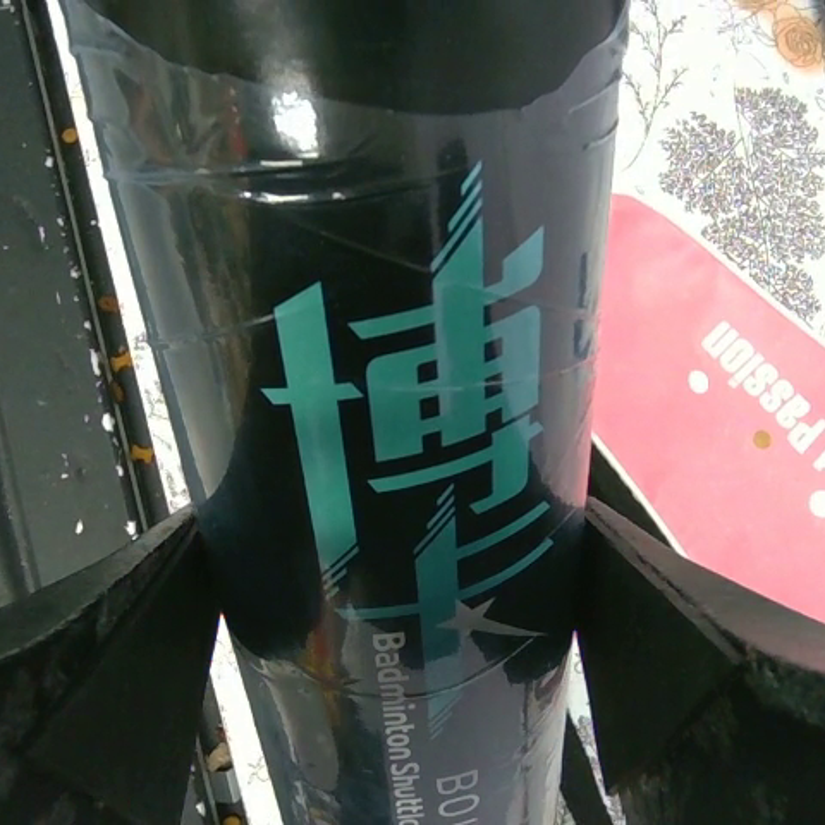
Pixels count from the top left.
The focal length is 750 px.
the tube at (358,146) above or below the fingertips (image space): Above.
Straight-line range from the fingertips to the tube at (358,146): 8.9 centimetres.
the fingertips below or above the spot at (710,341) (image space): Below.
